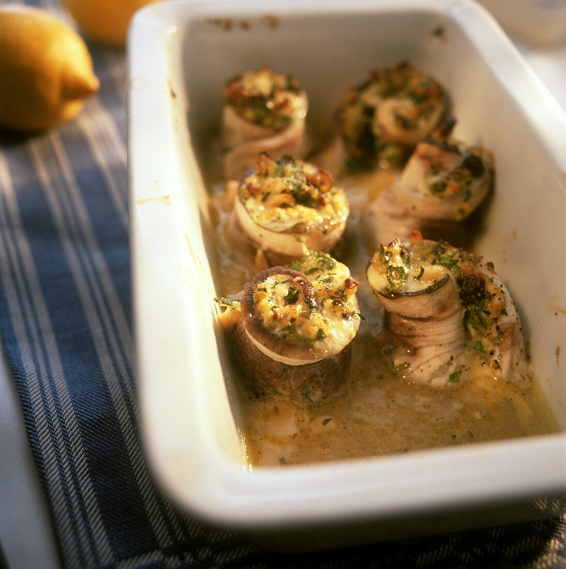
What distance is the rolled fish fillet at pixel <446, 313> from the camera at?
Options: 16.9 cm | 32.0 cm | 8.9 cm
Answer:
32.0 cm
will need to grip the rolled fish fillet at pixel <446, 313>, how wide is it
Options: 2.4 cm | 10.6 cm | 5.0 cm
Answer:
5.0 cm
